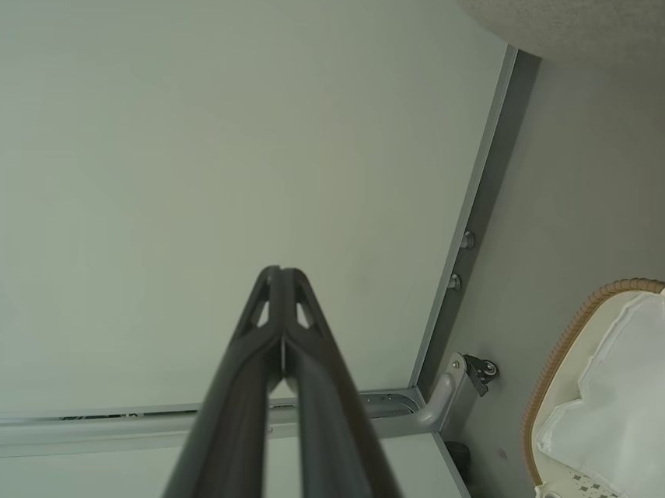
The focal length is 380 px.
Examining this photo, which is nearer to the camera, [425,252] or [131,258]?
[131,258]

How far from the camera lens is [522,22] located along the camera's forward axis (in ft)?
0.88

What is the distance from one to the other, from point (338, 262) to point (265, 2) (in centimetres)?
45.0

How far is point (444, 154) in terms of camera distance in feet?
2.23

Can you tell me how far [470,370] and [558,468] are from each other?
0.29 meters

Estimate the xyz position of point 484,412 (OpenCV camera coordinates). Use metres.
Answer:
(0.303, 0.333, 0.823)

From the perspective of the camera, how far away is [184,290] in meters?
0.70

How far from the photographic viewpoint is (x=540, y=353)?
2.223 feet

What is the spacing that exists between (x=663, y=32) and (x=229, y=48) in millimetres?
486

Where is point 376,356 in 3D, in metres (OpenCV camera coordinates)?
(0.099, 0.246, 0.899)

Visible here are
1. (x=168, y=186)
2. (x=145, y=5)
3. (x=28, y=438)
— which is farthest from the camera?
(x=28, y=438)

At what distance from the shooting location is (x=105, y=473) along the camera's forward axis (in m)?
0.66

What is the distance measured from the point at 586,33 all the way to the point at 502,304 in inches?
23.87

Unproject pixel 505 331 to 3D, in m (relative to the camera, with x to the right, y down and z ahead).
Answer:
(0.316, 0.153, 0.759)

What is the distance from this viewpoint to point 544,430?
489 mm

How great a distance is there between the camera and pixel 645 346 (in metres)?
0.43

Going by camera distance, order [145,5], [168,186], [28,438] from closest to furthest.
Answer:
1. [145,5]
2. [168,186]
3. [28,438]

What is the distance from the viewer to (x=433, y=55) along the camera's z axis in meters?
0.59

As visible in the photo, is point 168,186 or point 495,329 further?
point 495,329

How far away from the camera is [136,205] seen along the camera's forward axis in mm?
596

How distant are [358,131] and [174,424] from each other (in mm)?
693

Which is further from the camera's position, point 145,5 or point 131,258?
point 131,258

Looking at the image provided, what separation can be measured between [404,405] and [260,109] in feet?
2.47
